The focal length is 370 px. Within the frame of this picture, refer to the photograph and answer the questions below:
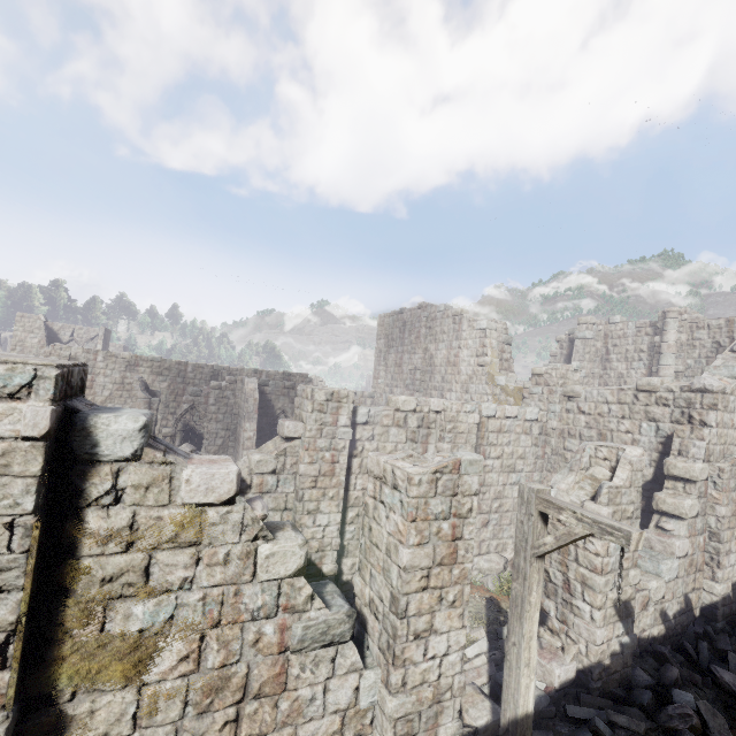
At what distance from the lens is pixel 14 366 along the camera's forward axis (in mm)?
3219

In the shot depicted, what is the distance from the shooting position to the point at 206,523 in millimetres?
4215

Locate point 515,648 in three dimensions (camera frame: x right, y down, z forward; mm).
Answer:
(1976, 3745, 4922)

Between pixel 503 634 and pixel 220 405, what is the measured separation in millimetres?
18457

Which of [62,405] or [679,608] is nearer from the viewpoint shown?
[62,405]

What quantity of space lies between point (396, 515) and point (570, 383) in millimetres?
12058

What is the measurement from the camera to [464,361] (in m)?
19.8

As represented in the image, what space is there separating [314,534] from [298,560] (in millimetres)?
5376

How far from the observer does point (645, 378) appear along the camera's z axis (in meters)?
11.8

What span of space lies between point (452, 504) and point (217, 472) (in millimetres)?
3359

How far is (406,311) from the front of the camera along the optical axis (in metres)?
25.5

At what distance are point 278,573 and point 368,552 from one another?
1.83 m

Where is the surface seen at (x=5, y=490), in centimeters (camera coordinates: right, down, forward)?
(-315, 106, 319)

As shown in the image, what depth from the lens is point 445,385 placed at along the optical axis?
20.8 metres

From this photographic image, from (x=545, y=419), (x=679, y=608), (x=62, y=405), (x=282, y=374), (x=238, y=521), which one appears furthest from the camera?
(x=282, y=374)

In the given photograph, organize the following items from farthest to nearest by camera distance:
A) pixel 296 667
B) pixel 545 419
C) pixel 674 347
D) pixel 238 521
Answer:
pixel 674 347, pixel 545 419, pixel 296 667, pixel 238 521

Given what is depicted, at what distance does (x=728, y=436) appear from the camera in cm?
1059

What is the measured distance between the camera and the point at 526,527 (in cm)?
501

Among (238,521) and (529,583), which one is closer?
(238,521)

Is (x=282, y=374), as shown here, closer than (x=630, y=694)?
No

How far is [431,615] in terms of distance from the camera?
5.33 metres

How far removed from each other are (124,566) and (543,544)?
194 inches

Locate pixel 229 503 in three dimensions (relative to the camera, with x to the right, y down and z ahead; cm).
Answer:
(-163, 159, 434)
